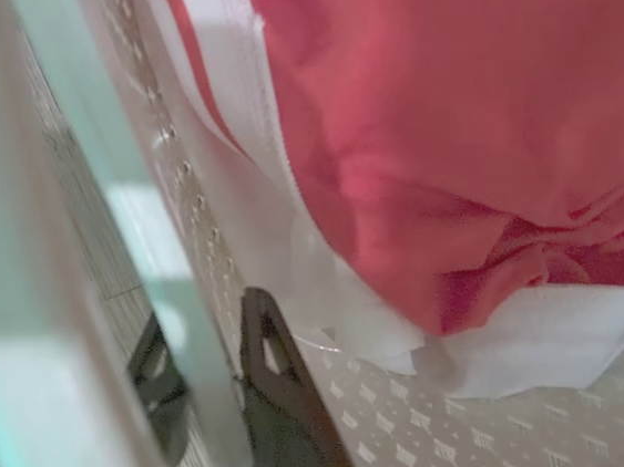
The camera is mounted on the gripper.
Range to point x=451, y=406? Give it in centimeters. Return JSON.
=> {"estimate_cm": 20.6}
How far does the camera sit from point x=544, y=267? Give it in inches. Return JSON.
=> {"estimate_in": 7.8}
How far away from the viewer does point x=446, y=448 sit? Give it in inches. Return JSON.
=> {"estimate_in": 7.5}
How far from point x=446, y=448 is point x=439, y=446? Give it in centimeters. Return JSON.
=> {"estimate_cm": 0.2}
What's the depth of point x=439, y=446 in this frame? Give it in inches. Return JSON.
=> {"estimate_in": 7.6}
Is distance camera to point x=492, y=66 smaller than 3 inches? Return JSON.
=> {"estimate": false}
